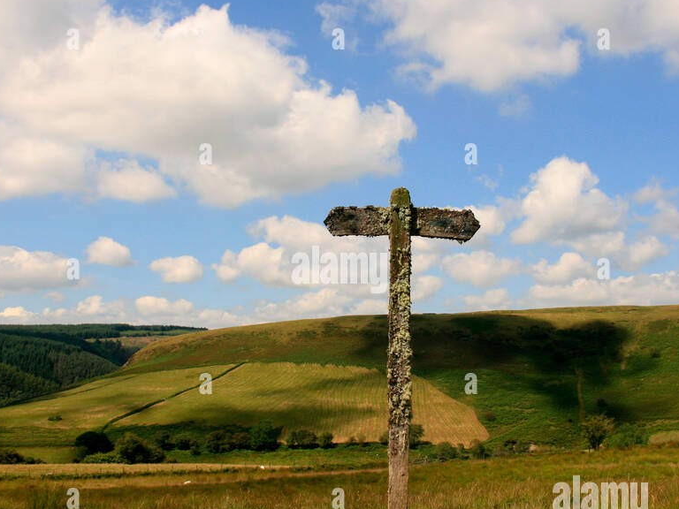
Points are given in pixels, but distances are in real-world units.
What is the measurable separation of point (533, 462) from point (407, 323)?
43.3 metres

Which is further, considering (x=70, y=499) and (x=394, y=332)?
(x=70, y=499)

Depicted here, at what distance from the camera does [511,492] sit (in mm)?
10506

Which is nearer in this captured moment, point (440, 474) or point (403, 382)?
point (403, 382)

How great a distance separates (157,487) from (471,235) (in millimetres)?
39087

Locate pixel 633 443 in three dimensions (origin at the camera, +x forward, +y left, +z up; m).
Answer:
(75.11, -40.34, -25.90)

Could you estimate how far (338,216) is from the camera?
6.83 metres

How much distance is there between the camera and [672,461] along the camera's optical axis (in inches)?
1370

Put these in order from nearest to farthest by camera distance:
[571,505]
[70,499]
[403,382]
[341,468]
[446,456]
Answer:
[403,382] → [571,505] → [70,499] → [341,468] → [446,456]

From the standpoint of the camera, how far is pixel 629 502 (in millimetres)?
7313

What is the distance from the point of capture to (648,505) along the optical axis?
6641 millimetres

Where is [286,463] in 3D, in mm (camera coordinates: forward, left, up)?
(74608, 7272, -28580)

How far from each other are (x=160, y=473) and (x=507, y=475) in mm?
39545

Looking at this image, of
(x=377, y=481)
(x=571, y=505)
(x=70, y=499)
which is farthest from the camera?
(x=377, y=481)

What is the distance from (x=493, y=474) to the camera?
36433 millimetres

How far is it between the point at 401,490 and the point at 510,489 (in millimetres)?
6789

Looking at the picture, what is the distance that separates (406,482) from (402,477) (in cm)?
10

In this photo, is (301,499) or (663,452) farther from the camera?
(663,452)

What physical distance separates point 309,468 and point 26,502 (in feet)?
171

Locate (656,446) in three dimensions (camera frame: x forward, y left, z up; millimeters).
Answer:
(50413, -29210, -17718)

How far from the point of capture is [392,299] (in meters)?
6.63

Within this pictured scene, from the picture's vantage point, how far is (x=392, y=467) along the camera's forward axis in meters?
6.06

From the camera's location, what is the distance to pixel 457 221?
697 cm
